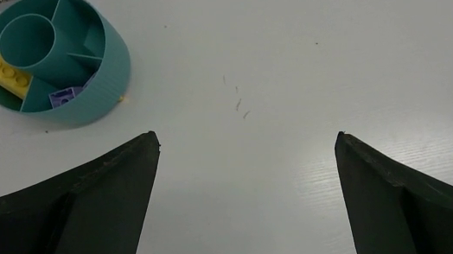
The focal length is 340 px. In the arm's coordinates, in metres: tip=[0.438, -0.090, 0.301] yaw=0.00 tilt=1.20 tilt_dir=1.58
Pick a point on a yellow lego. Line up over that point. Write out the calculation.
Yellow lego: at (9, 77)
Going straight down, the gripper lands at: (261, 188)
Error right in the image ≈ -0.284 m
Error up in the image ≈ 0.118 m
Image right, in the arm's axes = (cos(yaw), sin(yaw)) = (cos(0.00), sin(0.00)) = (1.000, 0.000)
Image up, in the arm's axes = (-sin(yaw), cos(yaw)) = (0.000, 1.000)
Move = error right × image right + error up × image up = -0.284 × (1.000, 0.000) + 0.118 × (0.000, 1.000) = (-0.284, 0.118) m
Target = tip + move = (0.438, -0.090) + (-0.284, 0.118) = (0.154, 0.028) m
Length of the move = √((-0.284)² + 0.118²) = 0.308 m
Lined up to begin with (within 0.02 m)? 0.308 ≥ 0.02, so no
